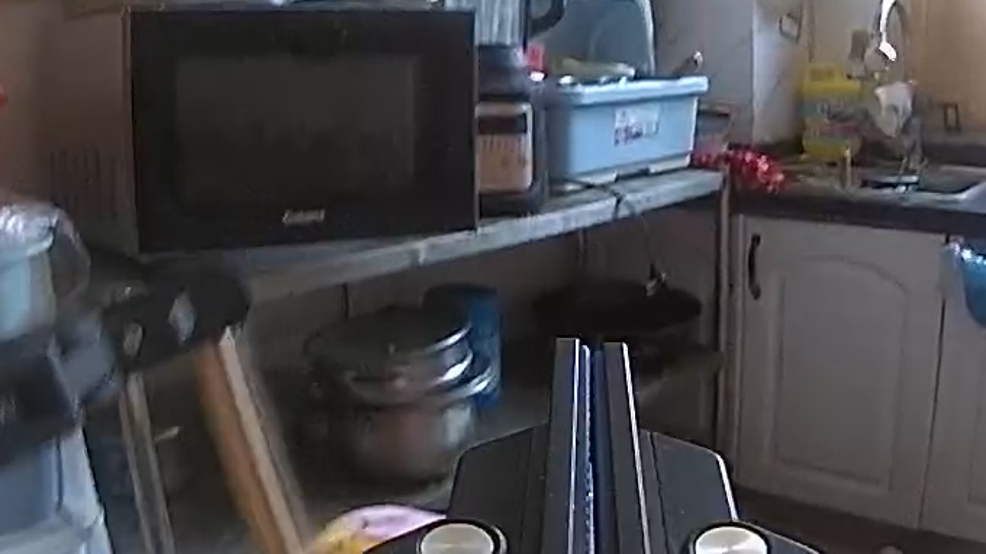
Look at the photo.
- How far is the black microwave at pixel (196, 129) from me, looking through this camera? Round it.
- 85 centimetres
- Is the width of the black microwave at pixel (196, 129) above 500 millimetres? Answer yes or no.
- No
